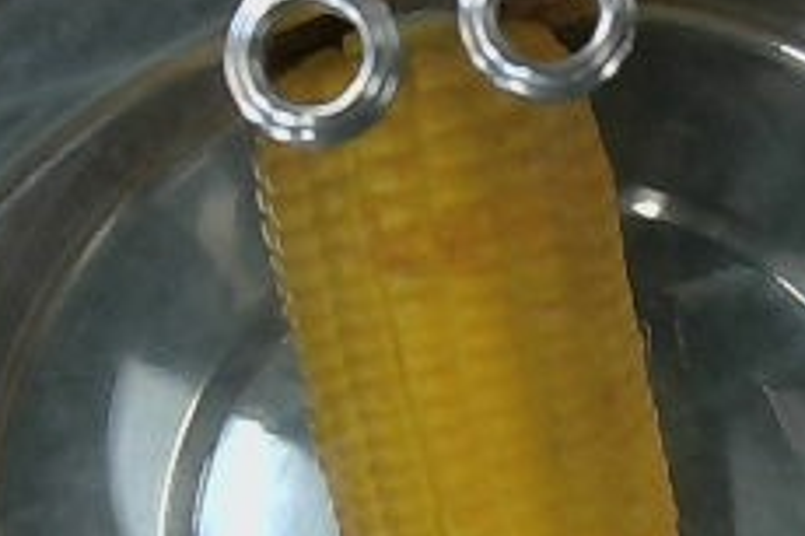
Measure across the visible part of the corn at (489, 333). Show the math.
Physical size ≈ 4.9 cm
Edges: (303, 379), (636, 297)
Apparent size = sqrt((636 - 303)^2 + (379 - 297)^2) = 343 px
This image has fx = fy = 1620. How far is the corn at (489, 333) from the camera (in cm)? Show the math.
Depth = focal length * physical size / apparent size = 1620 * 4.9 / 343 = 23.1 cm
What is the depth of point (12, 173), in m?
0.189
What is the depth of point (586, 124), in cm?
22.3
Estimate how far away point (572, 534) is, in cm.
22.5
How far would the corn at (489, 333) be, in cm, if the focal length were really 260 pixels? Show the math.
Depth = focal length * physical size / apparent size = 260 * 4.9 / 343 = 3.7 cm
